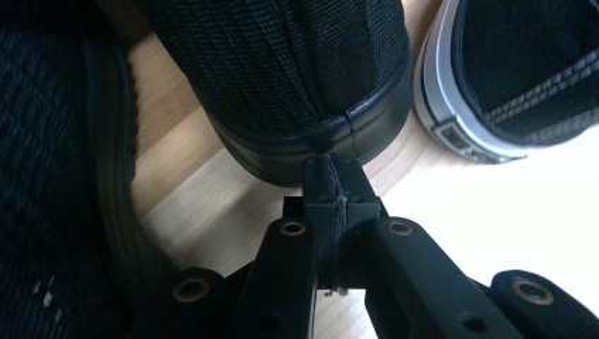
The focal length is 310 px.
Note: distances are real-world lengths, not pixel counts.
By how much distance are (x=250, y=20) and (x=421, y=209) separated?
0.108m

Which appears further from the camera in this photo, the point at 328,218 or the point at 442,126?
the point at 442,126

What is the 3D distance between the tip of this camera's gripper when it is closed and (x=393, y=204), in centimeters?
4.4

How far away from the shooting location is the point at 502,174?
0.140 m

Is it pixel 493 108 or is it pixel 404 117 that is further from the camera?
pixel 404 117

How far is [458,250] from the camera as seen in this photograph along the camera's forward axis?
0.135 m

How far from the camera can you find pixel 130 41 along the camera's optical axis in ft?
0.554

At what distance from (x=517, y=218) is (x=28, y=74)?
0.636 ft

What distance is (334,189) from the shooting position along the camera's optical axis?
8.4 centimetres

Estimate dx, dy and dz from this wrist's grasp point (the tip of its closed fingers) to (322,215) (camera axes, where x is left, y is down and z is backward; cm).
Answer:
(0.4, 0.4, 3.4)

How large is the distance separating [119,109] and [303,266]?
12.4 cm

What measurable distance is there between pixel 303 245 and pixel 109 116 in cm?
11.2

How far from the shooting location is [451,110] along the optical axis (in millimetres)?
116

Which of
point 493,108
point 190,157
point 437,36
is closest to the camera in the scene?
point 493,108

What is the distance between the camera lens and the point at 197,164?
151 millimetres

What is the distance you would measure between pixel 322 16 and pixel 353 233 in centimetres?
5.9

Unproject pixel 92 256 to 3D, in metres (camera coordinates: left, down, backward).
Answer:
(0.069, 0.029, -0.101)

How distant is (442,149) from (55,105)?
0.156 meters

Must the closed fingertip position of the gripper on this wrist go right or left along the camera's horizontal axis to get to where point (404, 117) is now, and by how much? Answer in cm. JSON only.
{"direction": "right", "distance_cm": 3.3}

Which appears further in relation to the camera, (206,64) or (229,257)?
(229,257)

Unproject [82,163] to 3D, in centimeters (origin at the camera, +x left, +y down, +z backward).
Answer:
(7.8, -0.2, -10.9)

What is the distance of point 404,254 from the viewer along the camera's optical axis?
64mm

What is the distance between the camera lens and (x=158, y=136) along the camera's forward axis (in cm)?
15.4

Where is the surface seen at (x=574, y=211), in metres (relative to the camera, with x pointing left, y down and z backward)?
(-0.121, 0.018, -0.134)

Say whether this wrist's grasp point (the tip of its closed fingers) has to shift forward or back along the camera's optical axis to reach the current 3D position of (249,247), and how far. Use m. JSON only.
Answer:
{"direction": "forward", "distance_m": 0.029}

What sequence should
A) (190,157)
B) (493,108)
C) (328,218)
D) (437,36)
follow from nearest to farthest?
1. (328,218)
2. (493,108)
3. (437,36)
4. (190,157)

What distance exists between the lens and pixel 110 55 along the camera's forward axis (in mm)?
145
